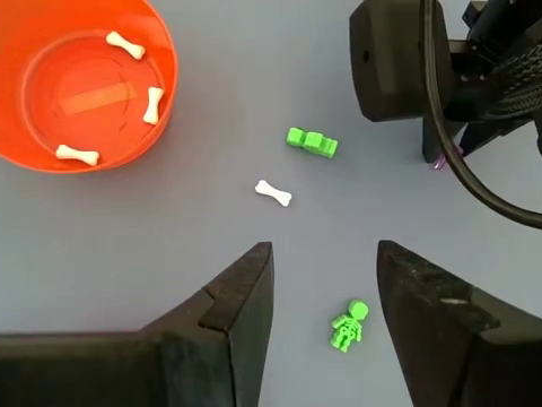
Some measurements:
Question: aim check on the white bone, tolerance 0.05 metres
Answer yes or no.
Answer: yes

Question: can u tell if the green skeleton is left or right of gripper
Answer: right

Question: What's the gripper-frame vertical offset between the gripper's line and the green skeleton?
Answer: down by 0.108 metres

Question: How much more forward travel do the fingers need to be level with the green skeleton?
Answer: 0.105 metres

